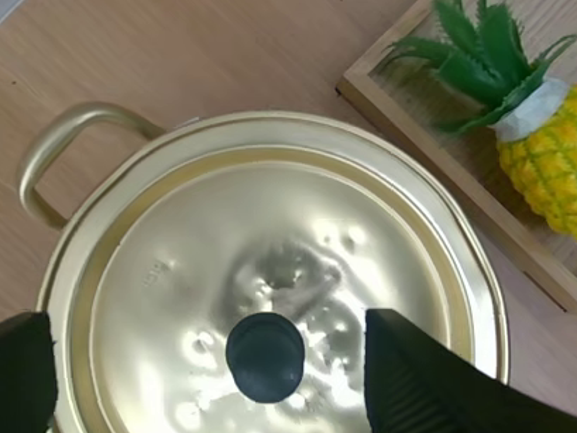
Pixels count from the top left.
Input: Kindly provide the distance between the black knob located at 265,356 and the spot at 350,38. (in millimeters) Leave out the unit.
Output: 173
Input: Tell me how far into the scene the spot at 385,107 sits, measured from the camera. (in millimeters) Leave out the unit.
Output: 252
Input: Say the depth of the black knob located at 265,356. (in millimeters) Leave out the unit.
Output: 173
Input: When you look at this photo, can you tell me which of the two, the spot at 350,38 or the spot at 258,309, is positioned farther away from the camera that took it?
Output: spot at 350,38
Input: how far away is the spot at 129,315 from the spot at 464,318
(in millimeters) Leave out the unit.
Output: 122
